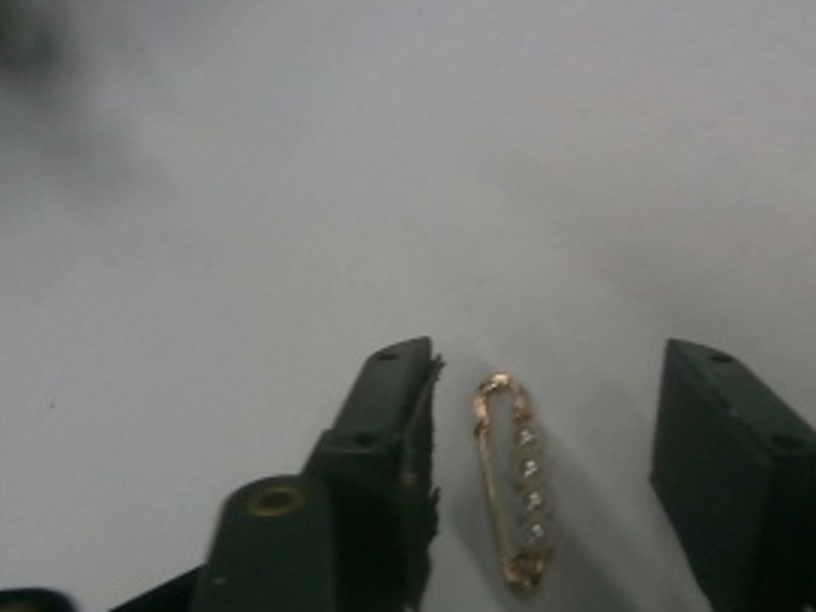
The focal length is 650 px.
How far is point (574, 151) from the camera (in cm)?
15.1
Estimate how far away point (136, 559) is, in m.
0.129
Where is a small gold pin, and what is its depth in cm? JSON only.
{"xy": [514, 481], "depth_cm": 11.9}
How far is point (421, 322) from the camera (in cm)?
13.9
